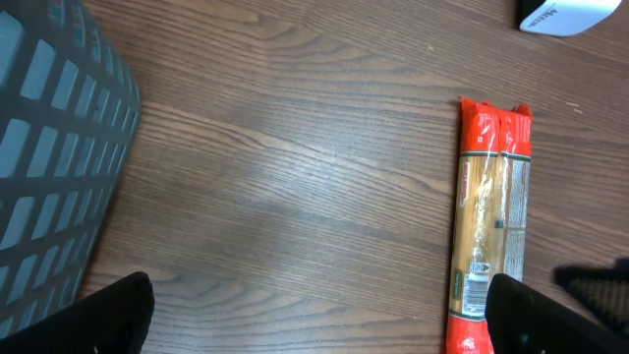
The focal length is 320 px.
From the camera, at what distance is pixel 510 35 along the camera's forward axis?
393 millimetres

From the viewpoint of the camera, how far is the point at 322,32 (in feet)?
1.153

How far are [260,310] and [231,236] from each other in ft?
0.279

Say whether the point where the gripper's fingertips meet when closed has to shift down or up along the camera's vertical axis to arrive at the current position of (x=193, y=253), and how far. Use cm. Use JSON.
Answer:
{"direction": "down", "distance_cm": 4.4}

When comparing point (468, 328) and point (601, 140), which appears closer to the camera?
point (468, 328)

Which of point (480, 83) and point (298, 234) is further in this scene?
point (480, 83)

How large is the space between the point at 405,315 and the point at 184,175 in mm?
290

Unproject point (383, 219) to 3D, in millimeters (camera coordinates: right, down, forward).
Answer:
(77, 47, 363)

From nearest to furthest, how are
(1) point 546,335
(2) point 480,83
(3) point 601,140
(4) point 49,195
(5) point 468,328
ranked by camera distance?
(1) point 546,335, (4) point 49,195, (5) point 468,328, (2) point 480,83, (3) point 601,140

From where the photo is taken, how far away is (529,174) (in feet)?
1.198

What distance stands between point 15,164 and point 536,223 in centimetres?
49.0

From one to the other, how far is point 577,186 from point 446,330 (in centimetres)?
25.3

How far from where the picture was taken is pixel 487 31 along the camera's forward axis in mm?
387

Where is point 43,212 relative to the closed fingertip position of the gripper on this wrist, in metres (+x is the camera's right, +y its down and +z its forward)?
(-0.154, -0.014, 0.084)

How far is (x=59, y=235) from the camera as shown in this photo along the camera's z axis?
0.682 ft

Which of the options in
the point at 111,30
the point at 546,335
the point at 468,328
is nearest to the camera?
the point at 546,335

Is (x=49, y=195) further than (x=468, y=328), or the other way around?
(x=468, y=328)

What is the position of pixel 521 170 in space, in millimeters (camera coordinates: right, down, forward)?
(230, -8, 355)

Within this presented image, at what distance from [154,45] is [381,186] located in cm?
28.1

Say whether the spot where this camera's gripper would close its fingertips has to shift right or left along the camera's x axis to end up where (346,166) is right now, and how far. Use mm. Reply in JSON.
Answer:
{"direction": "right", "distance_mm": 35}

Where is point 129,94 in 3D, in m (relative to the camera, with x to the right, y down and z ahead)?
(-0.154, -0.069, 0.262)

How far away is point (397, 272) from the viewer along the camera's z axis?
0.365 meters

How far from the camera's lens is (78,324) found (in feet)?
0.223

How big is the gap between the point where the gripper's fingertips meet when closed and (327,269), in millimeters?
265

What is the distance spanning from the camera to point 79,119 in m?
0.187

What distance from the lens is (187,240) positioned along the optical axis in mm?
327

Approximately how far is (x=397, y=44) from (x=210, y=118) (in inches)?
8.89
